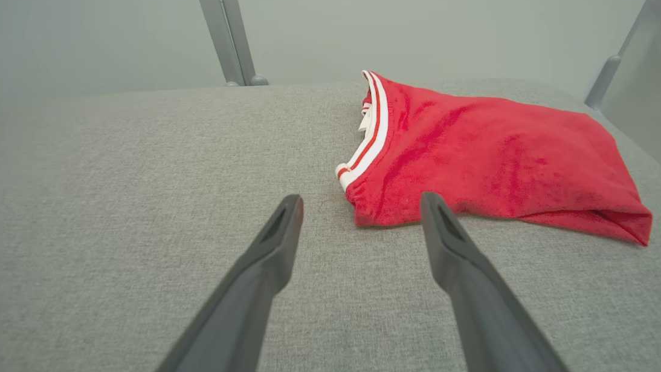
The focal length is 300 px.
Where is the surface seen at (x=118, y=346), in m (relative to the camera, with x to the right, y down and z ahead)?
(-0.112, 0.085, 0.163)

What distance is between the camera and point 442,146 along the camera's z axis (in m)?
0.22

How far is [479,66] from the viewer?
0.68 metres

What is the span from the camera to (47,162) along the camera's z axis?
0.28 metres

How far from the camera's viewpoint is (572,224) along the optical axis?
0.19 meters

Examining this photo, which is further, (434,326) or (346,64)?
(346,64)

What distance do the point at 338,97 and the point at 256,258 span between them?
288 mm

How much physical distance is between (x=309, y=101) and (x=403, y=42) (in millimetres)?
418

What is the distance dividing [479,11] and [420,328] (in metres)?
0.68

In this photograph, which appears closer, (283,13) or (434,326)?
(434,326)

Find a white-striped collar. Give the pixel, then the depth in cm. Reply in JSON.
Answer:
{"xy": [379, 127], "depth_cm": 24.7}

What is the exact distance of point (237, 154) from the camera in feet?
0.88

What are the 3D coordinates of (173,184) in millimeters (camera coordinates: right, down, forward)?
(-124, -2, 245)

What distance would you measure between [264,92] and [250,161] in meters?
0.14

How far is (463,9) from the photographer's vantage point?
1.944 feet

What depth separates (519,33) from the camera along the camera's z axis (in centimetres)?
62.7

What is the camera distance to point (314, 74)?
0.69m

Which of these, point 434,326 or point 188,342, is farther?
point 434,326
